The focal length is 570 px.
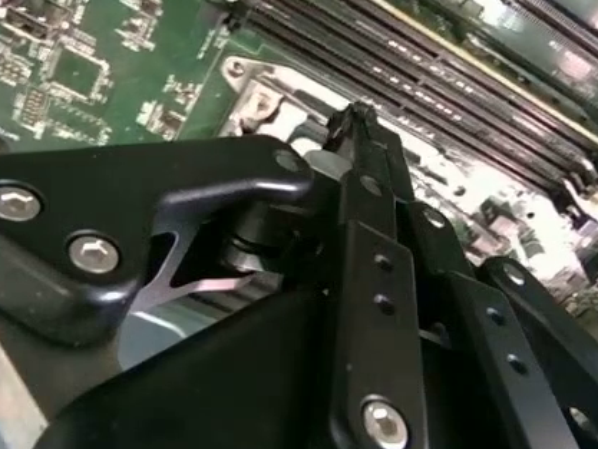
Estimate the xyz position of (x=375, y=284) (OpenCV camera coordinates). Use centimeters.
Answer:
(1.2, 0.9, 8.9)

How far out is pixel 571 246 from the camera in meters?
0.229

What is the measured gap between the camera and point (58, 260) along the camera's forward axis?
72 millimetres

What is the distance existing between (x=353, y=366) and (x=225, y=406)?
0.016m

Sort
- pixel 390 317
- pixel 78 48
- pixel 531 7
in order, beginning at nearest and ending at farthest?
pixel 390 317 < pixel 531 7 < pixel 78 48

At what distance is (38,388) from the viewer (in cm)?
6.9

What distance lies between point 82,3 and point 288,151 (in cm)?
10.3

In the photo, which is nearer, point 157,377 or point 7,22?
point 157,377

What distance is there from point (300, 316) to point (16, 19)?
0.138 metres

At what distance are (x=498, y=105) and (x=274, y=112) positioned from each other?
0.077 meters

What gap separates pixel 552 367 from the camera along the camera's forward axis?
0.337ft

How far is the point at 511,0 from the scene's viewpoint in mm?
160

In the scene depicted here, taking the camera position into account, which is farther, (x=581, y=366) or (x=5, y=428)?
(x=581, y=366)

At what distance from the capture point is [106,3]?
0.579 ft

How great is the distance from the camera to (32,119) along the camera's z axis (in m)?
0.204

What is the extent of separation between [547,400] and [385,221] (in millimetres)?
43

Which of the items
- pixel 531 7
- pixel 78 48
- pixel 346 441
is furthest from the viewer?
pixel 78 48

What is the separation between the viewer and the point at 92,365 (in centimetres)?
7.4

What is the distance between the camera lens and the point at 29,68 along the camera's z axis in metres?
0.192

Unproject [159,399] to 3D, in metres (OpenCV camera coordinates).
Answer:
(-0.015, 0.019, 0.066)

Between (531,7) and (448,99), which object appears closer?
(531,7)

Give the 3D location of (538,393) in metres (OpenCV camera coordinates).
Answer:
(0.034, 0.024, 0.081)
